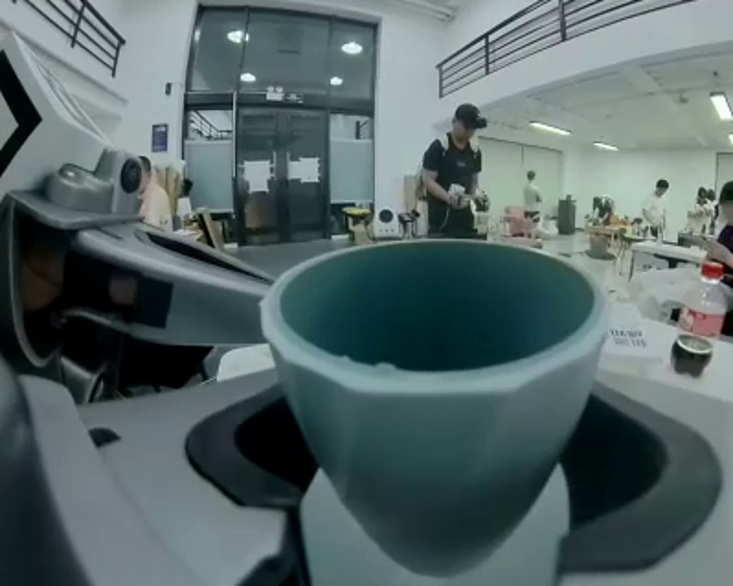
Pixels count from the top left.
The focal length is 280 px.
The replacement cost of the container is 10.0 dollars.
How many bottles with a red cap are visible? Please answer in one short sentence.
There is one bottle with a red cap.

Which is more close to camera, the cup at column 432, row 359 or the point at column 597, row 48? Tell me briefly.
I'd say the cup at column 432, row 359.

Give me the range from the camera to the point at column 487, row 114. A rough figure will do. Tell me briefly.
I'd say 13 feet.

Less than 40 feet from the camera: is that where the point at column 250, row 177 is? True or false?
True.

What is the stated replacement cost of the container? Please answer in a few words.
10.0 dollars

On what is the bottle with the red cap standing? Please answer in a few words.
On a white table

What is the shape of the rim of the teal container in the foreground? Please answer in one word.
Round

